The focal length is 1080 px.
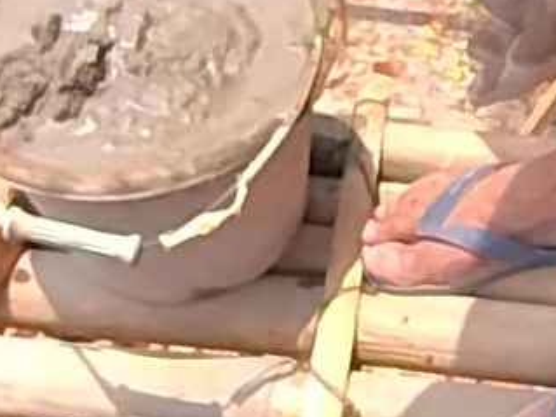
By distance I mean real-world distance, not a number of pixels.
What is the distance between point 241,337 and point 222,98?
209 millimetres

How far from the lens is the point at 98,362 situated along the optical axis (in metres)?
0.836

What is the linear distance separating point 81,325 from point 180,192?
24.9cm

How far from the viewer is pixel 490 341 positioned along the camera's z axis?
83.1 centimetres

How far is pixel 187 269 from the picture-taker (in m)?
0.878

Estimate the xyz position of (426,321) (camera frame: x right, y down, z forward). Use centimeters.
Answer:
(11.5, 8.8, 83.1)

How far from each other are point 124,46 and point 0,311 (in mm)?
247

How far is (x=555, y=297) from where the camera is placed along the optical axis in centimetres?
84.5

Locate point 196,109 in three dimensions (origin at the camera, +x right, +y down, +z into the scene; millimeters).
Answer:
(-52, -64, 728)

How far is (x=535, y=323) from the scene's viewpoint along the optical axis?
83.2cm

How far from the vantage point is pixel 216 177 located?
679 mm

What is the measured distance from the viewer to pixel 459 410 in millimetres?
763

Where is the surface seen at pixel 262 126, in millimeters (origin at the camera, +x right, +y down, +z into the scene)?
(-9, -52, 702)

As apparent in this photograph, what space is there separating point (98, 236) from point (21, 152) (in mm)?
105

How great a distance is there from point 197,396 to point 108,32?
271 millimetres

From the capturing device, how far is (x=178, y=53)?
2.514 ft

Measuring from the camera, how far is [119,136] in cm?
72.2

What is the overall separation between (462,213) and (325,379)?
0.168m
